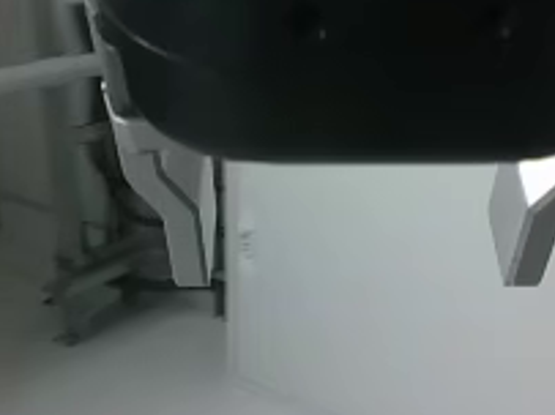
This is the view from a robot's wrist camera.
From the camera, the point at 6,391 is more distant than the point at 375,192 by 0.29 m.
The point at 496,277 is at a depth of 1.38 m.
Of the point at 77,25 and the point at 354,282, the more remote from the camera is the point at 77,25.
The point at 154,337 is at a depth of 2.01 m.
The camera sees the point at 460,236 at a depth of 1.40 m.
